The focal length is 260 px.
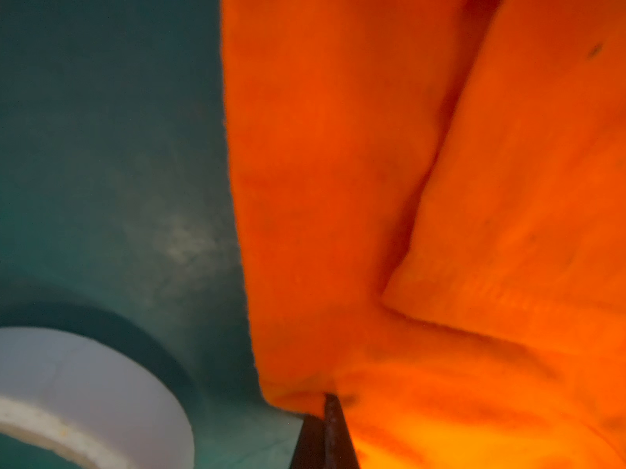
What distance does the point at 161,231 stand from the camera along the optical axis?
74mm

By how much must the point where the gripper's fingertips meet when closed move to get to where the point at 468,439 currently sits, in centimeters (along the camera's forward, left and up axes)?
(0.5, -5.7, -2.2)

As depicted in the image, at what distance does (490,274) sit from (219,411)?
0.100 metres

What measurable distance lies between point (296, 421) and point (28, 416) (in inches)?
2.94

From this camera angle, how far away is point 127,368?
84mm

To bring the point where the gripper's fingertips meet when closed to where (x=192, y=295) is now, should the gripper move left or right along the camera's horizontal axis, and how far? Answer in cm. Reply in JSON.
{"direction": "left", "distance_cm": 4.0}

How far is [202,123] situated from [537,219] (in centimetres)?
8.9

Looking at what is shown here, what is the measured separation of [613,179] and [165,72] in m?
0.113

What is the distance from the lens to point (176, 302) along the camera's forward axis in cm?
8.2

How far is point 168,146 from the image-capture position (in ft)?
0.222

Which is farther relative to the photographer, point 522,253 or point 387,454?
point 387,454

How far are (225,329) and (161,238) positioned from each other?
0.108 ft

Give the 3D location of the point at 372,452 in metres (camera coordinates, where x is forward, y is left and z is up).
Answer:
(0.098, -0.023, -0.078)

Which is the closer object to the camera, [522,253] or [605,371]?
[522,253]

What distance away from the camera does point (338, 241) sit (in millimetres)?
74

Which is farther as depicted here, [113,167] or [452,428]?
[452,428]

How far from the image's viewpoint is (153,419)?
0.266 ft

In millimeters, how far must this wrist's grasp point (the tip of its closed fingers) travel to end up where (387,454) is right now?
38

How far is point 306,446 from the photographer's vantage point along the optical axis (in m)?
0.068

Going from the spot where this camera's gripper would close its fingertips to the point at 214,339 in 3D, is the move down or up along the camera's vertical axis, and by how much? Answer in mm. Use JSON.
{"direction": "up", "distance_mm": 20}

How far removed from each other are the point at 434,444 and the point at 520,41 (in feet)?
0.408

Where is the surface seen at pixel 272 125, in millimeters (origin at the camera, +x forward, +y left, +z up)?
(62, 9, 24)

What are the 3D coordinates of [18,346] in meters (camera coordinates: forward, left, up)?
(0.075, 0.080, -0.029)

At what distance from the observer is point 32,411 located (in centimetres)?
6.6

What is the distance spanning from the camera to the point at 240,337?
0.087 meters
